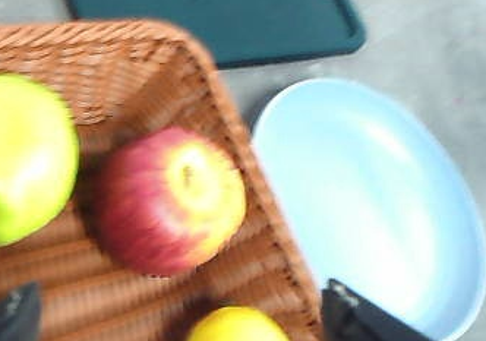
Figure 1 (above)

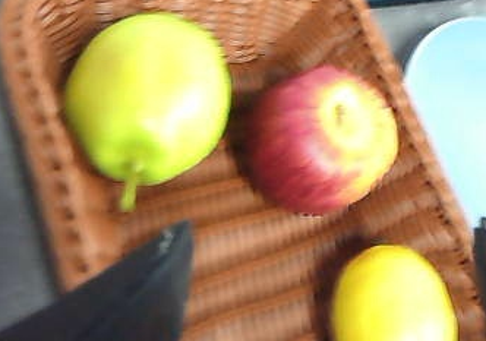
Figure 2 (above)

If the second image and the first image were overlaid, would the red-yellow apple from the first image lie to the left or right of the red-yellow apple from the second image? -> left
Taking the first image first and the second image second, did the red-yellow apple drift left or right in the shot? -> right
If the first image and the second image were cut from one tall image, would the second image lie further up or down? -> down
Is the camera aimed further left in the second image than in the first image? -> yes
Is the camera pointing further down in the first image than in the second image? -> no
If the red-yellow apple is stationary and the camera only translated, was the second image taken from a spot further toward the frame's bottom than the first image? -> yes
